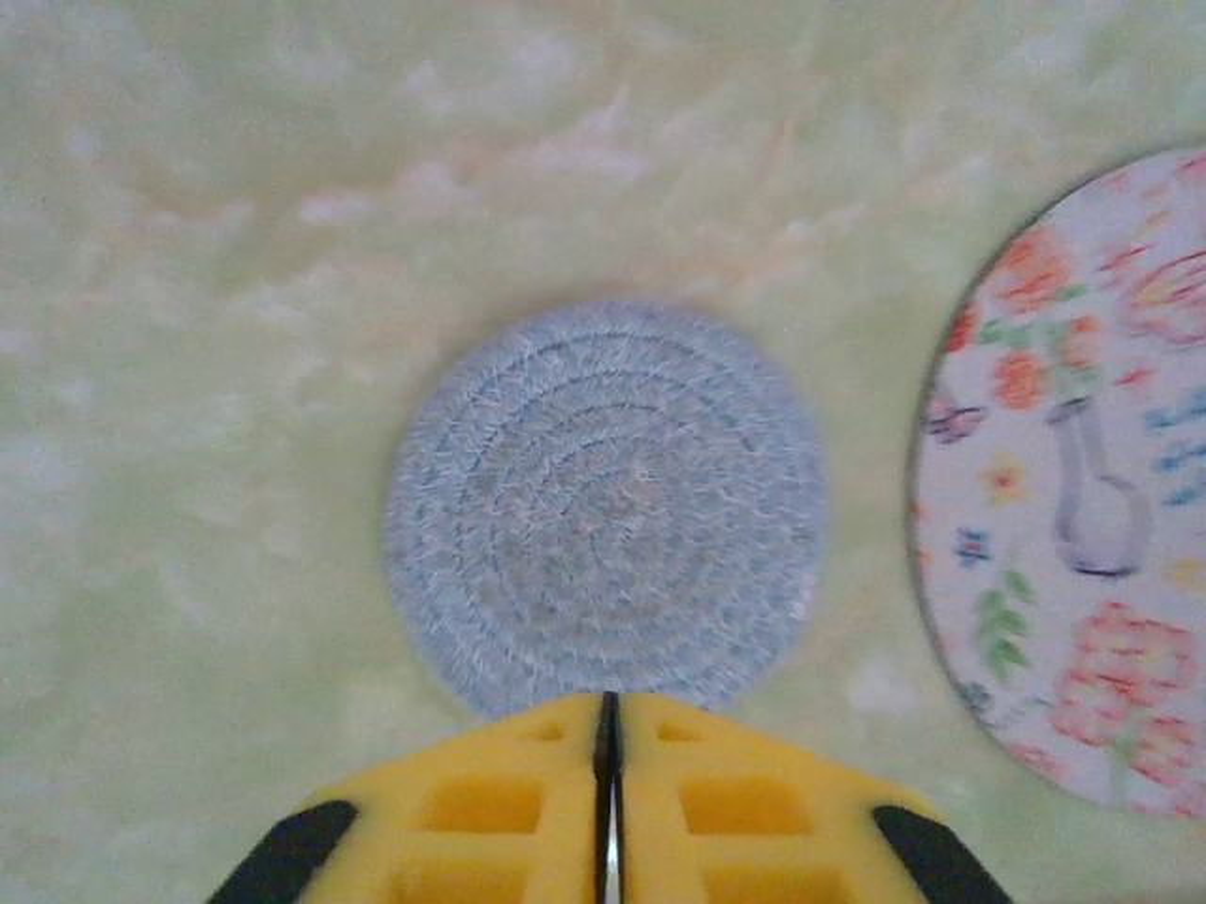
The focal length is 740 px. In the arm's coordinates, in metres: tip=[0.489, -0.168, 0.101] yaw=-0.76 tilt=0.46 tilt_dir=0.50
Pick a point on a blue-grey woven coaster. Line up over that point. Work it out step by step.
Blue-grey woven coaster: pixel (605, 516)
Spot straight below the gripper: (562, 555)
Gap right in the image ≈ 0.010 m
Gap up in the image ≈ 0.008 m
Image right, in the arm's axes = (cos(yaw), sin(yaw)) = (cos(-0.76), sin(-0.76)) = (0.725, -0.689)
Image up, in the arm's axes = (-sin(yaw), cos(yaw)) = (0.689, 0.725)
Move = gap right × image right + gap up × image up = 0.010 × (0.725, -0.689) + 0.008 × (0.689, 0.725) = (0.013, -0.001) m
Goal = tip + move = (0.489, -0.168) + (0.013, -0.001) = (0.502, -0.169) m
Length of the move = √(0.013² + (-0.001)²) = 0.013 m
Lined up before the move (within 0.02 m)? 0.013 < 0.02, so yes
